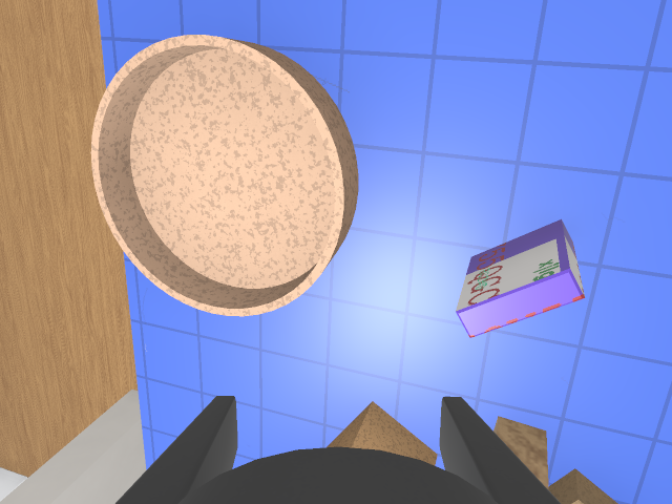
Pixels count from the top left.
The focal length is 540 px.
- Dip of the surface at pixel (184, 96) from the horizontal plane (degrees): 0
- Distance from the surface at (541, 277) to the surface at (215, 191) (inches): 6
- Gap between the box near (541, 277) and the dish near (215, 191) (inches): 2
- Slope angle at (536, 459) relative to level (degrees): 90
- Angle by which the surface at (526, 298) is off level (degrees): 0
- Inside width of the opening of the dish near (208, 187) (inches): 4
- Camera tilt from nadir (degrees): 27
